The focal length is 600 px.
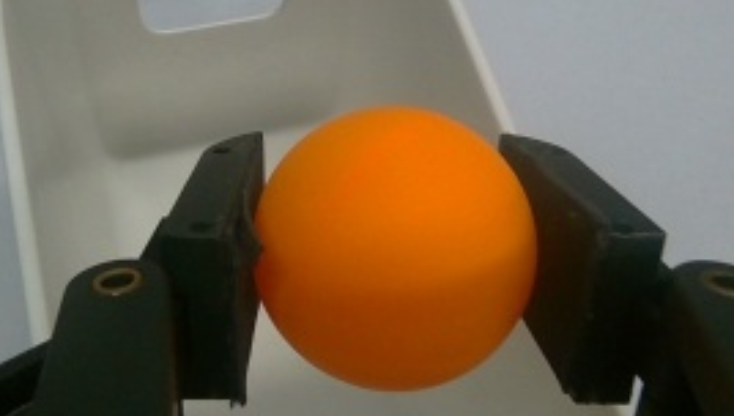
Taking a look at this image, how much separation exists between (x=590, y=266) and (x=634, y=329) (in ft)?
0.03

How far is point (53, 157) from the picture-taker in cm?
13.4

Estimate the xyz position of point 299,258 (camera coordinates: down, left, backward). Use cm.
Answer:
(0.7, 1.0, -8.4)

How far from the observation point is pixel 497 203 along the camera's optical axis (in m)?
0.09

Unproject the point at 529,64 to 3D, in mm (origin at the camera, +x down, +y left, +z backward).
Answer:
(-62, -69, -258)

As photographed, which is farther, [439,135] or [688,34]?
[688,34]

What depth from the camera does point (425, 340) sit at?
84mm

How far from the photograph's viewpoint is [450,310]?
0.08 meters

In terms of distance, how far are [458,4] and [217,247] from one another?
8.7 cm

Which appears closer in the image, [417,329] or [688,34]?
[417,329]

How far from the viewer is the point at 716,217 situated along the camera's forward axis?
0.25m

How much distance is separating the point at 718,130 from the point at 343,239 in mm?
239

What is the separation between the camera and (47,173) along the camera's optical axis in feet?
0.41

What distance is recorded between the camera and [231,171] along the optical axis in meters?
0.09

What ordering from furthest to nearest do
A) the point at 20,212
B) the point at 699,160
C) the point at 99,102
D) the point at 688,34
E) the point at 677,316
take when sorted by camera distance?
the point at 688,34 → the point at 699,160 → the point at 99,102 → the point at 20,212 → the point at 677,316

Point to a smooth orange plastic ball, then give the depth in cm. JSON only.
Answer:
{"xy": [398, 247], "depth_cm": 8.1}

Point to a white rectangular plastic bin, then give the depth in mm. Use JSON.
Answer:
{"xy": [69, 105], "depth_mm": 161}

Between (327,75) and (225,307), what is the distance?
0.447 feet

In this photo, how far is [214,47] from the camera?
0.18 meters
